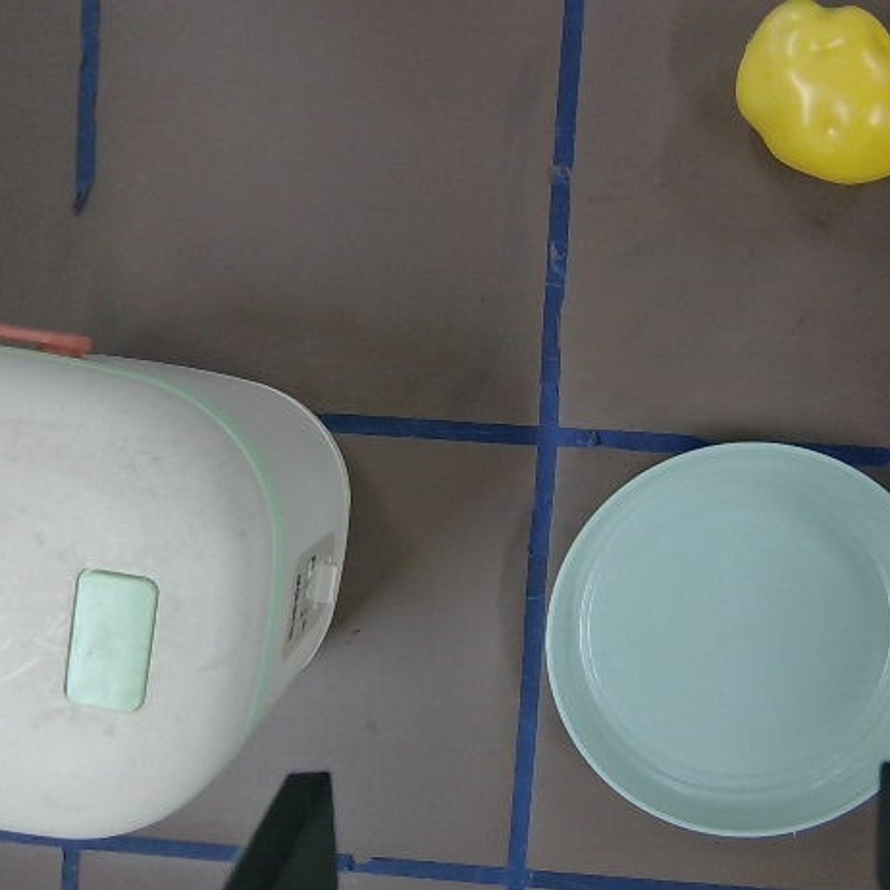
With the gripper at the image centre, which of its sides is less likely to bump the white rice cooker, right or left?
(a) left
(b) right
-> b
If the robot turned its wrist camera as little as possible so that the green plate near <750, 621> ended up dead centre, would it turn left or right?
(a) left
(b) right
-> b
